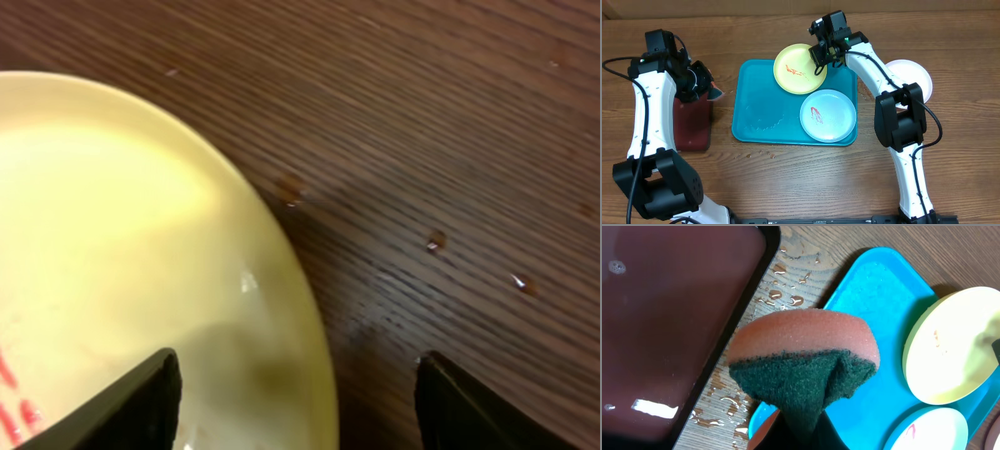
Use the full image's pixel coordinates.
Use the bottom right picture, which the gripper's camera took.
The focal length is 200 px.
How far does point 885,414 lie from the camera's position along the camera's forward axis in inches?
12.87

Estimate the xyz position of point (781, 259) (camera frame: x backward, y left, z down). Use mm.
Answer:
(-223, 23, -88)

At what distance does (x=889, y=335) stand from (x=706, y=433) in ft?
0.903

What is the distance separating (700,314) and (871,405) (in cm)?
27.0

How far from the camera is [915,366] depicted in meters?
0.311

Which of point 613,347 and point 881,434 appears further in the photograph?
point 881,434

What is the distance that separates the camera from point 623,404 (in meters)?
0.204

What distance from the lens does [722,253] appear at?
200mm

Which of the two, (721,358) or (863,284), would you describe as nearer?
(721,358)

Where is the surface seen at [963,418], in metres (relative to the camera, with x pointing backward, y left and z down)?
(-0.370, -0.299, 0.148)

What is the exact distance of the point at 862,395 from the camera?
302 mm

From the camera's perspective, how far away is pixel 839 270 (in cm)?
24.7

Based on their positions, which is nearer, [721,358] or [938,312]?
[721,358]

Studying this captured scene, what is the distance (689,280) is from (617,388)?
0.130 metres

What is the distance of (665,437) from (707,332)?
12.9cm

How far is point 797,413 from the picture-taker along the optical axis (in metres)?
0.065

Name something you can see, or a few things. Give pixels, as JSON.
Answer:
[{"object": "sponge", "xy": [807, 351]}]

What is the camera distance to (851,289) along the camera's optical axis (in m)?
0.255
